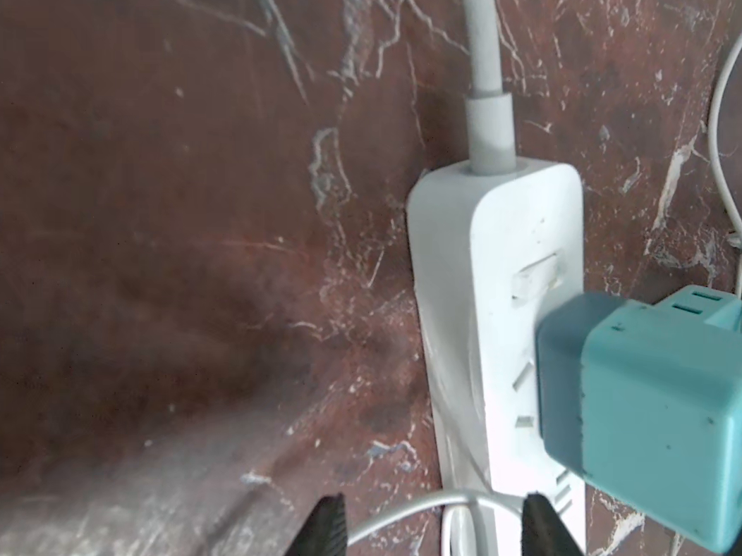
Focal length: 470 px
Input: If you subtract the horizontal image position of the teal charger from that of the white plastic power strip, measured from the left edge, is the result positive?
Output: no
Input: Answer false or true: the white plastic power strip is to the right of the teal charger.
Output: false
